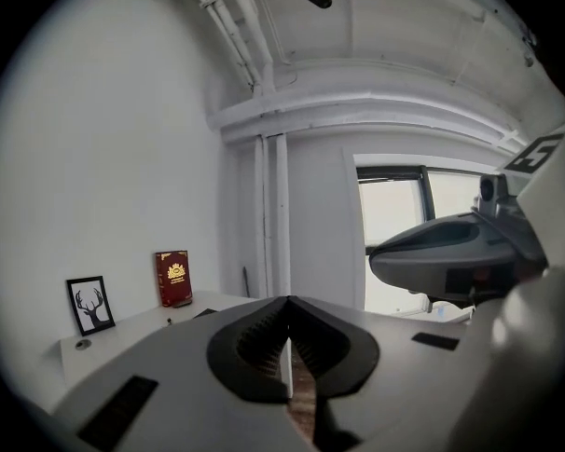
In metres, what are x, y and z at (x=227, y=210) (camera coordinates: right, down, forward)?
(-0.474, -0.137, 1.174)

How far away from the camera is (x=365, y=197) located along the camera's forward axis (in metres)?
1.377

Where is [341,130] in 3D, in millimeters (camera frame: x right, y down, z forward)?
(558, -896, 1117)

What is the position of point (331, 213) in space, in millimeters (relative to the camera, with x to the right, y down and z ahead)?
(395, -98, 1100)

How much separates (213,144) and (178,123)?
35.0 centimetres

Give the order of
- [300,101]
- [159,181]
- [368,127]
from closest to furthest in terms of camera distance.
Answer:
[159,181] → [300,101] → [368,127]

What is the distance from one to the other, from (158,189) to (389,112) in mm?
1655

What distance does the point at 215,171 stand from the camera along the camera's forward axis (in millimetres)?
1029

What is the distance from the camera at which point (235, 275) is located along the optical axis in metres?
1.201

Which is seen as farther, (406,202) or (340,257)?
(406,202)

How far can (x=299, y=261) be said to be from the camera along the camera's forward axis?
1116mm

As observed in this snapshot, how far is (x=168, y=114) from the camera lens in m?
0.553

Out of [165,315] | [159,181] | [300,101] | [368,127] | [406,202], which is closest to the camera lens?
[165,315]

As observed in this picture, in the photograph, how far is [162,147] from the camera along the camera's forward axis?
57.1 centimetres

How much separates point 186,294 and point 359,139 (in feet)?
5.847

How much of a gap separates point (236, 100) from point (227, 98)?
0.697ft

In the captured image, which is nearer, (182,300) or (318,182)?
(182,300)

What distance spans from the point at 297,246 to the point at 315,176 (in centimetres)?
61.2

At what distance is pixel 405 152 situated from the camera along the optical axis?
1011 millimetres

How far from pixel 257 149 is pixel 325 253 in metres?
1.043

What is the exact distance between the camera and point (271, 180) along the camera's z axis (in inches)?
43.41

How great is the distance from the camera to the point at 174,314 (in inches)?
18.40

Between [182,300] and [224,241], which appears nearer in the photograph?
[182,300]
